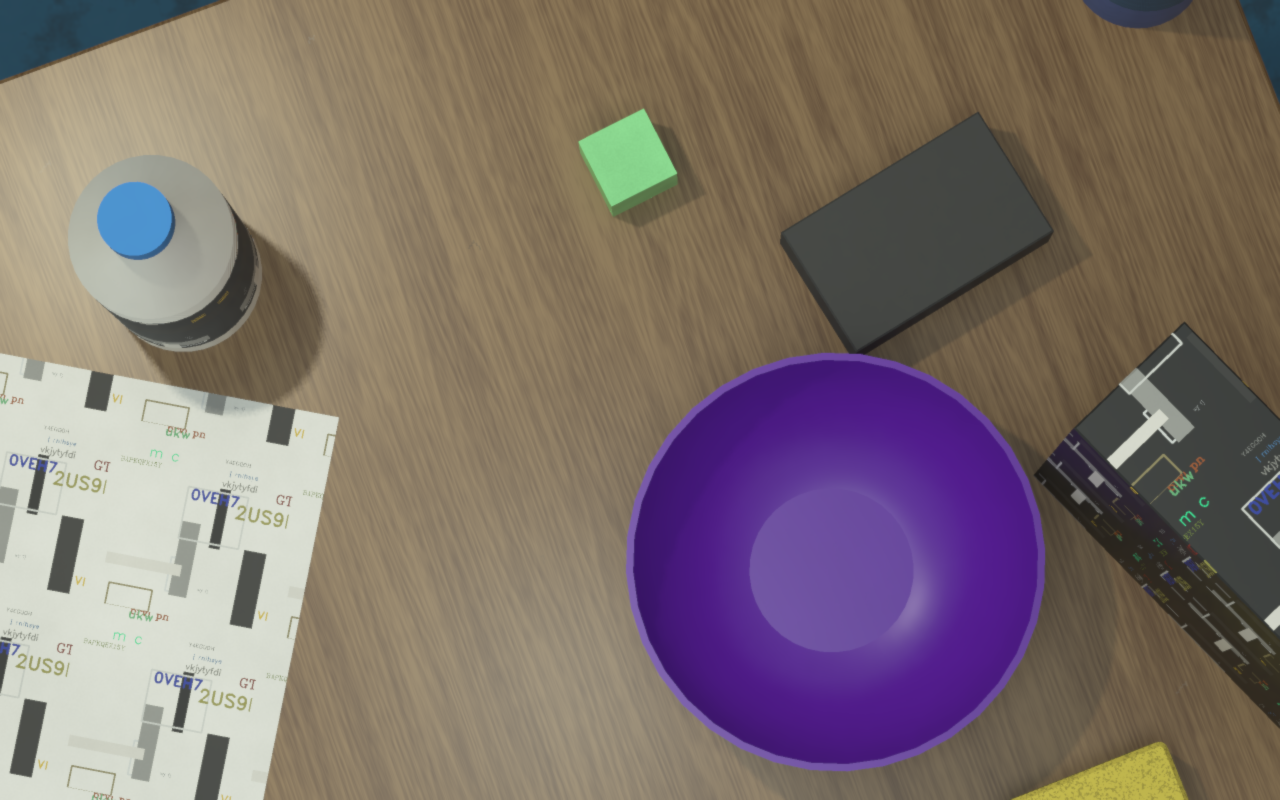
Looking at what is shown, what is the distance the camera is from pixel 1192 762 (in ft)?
6.316

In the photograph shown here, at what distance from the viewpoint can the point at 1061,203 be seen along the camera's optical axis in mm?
1951

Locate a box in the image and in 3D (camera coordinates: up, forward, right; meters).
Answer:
(916, 236), at (0.070, 1.914, 0.119)

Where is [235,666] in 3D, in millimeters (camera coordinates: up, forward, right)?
(-116, 1935, -176)

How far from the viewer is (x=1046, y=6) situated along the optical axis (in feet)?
6.431

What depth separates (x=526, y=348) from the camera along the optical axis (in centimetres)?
194.8

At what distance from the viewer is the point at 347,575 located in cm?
193.9

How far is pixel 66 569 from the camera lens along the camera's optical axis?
194.1 centimetres

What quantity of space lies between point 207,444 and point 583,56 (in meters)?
0.237

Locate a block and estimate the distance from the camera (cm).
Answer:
(628,162), 192.3 cm

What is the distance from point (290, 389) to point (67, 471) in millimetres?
104

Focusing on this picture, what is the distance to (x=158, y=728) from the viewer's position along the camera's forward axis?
1.933m

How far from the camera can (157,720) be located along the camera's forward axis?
1933 mm

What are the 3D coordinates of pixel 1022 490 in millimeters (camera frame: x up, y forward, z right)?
(-38, 1877, 161)

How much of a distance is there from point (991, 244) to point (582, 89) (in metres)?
0.195

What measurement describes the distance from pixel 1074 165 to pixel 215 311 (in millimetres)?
383
